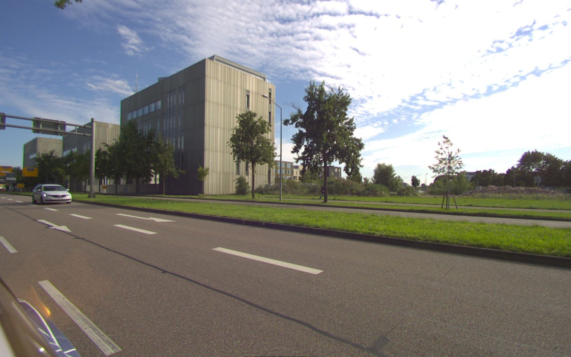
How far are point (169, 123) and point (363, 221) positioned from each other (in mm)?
57600

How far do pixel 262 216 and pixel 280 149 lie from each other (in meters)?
19.9

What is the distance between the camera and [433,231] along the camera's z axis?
7842 mm

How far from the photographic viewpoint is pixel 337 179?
61530 millimetres

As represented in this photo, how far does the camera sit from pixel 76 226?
10911 millimetres

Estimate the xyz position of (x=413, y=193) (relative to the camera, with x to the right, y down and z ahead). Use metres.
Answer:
(26.71, 3.22, 59.88)

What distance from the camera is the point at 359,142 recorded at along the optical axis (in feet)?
85.7

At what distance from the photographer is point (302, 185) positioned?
6920cm

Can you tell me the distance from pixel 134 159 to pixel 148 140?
160 inches

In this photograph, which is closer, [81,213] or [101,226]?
[101,226]

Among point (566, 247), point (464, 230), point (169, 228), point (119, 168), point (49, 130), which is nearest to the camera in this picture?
point (566, 247)

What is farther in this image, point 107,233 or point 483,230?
point 107,233

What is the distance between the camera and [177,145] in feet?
189

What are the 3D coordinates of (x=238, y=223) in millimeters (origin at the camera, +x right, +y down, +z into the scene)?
(-1541, 1624, 10766)

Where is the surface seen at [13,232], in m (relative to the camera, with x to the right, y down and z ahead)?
(-8.47, 1.70, 9.40)

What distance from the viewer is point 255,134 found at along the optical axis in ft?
105

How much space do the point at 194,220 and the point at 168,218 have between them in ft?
4.20

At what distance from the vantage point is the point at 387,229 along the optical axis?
789cm

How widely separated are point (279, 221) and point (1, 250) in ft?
23.3

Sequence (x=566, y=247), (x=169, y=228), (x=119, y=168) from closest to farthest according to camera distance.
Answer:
(x=566, y=247), (x=169, y=228), (x=119, y=168)

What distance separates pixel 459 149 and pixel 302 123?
41.1ft

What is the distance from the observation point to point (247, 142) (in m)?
33.5

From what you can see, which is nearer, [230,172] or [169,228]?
[169,228]
